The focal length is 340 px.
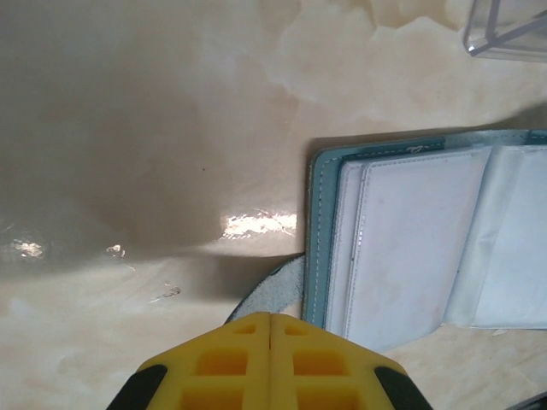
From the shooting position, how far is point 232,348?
7.2 cm

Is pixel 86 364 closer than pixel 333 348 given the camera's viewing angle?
No

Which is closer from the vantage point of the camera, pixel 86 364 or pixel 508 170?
pixel 86 364

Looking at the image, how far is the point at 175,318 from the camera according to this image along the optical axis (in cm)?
12.1

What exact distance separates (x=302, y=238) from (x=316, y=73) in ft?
0.191

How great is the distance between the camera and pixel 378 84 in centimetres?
11.3

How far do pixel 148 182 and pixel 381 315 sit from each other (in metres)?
0.114

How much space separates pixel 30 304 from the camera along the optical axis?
100 mm

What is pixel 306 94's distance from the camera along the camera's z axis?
0.105 meters

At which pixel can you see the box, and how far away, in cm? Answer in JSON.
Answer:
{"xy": [504, 35], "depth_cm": 12.4}

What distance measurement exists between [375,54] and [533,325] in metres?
0.170

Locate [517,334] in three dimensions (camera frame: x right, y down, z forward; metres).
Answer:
(0.172, 0.087, 0.229)

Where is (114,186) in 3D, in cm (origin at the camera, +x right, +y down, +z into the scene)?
(-4.4, -0.6, 9.5)

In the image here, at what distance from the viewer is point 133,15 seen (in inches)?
3.19

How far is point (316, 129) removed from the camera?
111 mm

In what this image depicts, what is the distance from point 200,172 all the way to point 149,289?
1.73 inches

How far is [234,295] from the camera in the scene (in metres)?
0.126

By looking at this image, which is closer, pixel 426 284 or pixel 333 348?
pixel 333 348
